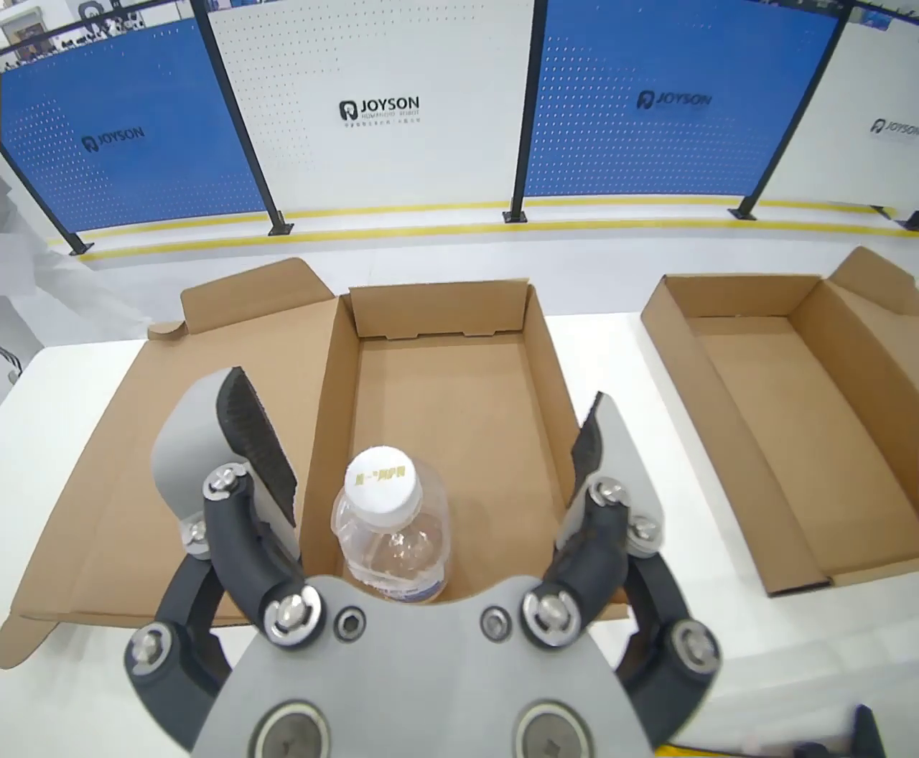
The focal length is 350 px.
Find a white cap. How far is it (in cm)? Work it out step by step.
Position in the image: (381, 480)
Opposite edges: (347, 498), (417, 477)
Apparent size = sqrt((417 - 347)^2 + (498 - 477)^2) = 73 px
Real size: about 3.1 cm
Depth = focal length * real size / apparent size = 350 * 3.1 / 73 = 14.9 cm
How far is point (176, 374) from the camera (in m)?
0.38
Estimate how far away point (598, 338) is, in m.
0.42
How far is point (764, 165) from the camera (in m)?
1.94
